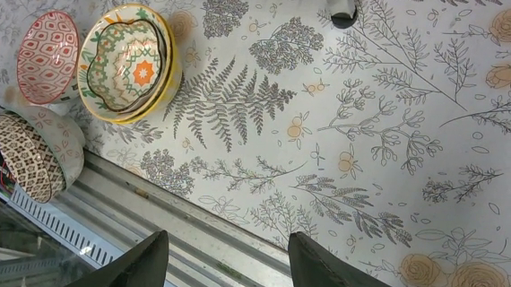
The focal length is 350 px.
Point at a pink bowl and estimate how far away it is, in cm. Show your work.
Location: (48, 53)
Edges: (47, 13), (47, 102)
Apparent span = 102 - 13 = 89 px
Actual span ~ 11.4 cm
Distance = focal length * actual span / apparent span = 350 * 11.4 / 89 = 44.8 cm
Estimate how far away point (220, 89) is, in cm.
37.9
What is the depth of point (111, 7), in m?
0.465
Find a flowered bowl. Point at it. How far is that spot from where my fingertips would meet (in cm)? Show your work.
Where the fingertips would meet: pixel (226, 218), depth ~ 14.9 cm
Flowered bowl: pixel (132, 13), depth ~ 36.1 cm
Ahead = object depth - fingertip depth = 36.1 - 14.9 = 21.2 cm
Right of the fingertips ~ -9.9 cm
Down from the fingertips ~ -18.6 cm
Distance = sqrt(ahead**2 + right**2 + down**2) = sqrt(21.2**2 + (-9.9)**2 + (-18.6)**2) = 29.9 cm
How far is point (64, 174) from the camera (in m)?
0.408
